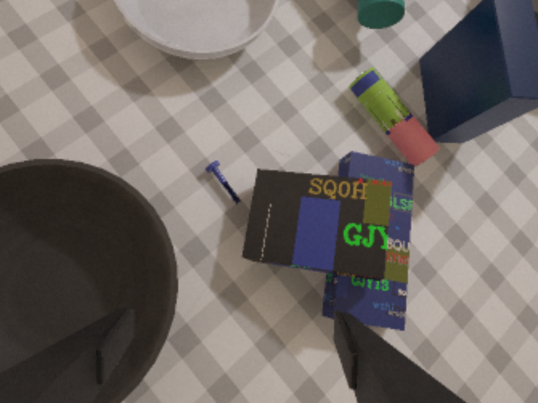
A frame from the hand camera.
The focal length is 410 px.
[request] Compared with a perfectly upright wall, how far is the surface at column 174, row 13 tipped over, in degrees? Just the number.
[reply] 90
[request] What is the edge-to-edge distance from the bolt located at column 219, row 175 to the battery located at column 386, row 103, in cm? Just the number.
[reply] 10.3
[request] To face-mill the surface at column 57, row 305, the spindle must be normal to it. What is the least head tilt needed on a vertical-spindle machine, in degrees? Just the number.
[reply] 0
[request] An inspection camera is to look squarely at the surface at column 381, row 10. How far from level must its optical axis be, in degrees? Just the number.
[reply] 0
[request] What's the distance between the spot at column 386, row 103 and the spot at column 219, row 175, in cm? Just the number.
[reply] 11.8
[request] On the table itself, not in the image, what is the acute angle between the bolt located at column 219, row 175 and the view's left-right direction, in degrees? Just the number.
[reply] 53
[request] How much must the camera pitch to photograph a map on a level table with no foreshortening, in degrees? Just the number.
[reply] 15
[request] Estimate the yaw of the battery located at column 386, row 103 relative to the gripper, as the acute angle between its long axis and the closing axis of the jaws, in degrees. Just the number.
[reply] 51
